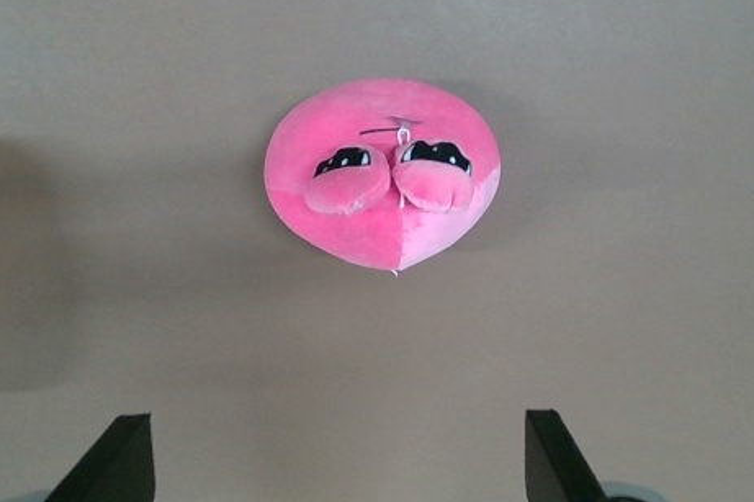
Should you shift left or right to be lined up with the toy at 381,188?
Right.

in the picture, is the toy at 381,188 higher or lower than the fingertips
Higher.

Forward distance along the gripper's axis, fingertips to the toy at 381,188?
24.7 cm.

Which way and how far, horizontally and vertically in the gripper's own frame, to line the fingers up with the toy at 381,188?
1.3 cm to the right / 3.3 cm up.

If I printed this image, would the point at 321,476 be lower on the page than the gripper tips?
Yes.

